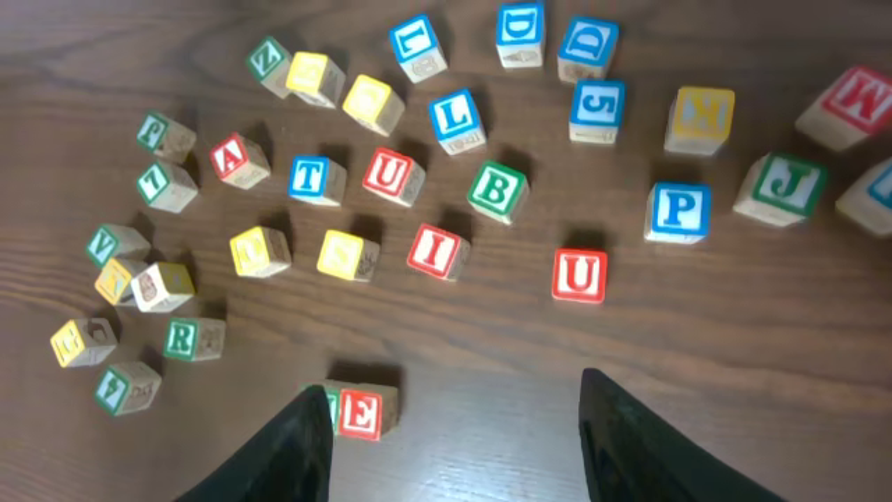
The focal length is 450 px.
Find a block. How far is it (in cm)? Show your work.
Pixel: (850, 112)
Endpoints: (829, 89), (872, 132)
Apparent size = sqrt((872 - 829)^2 + (132 - 89)^2) = 61 px
True size: about 3.2 cm
Distance from the camera = focal length * true size / apparent size = 450 * 3.2 / 61 = 23.6 cm
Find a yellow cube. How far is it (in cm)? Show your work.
Pixel: (349, 257)
Endpoints: (323, 249), (374, 266)
Apparent size = sqrt((374 - 323)^2 + (266 - 249)^2) = 54 px
True size: about 3.9 cm
Distance from the camera = focal length * true size / apparent size = 450 * 3.9 / 54 = 32.5 cm
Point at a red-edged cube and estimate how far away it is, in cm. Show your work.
Pixel: (580, 264)
Endpoints: (553, 274), (606, 278)
Apparent size = sqrt((606 - 553)^2 + (278 - 274)^2) = 53 px
True size: about 3.1 cm
Distance from the camera = focal length * true size / apparent size = 450 * 3.1 / 53 = 26.3 cm
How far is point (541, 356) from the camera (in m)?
0.302
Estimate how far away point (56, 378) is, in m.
0.420
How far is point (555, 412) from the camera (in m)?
0.295
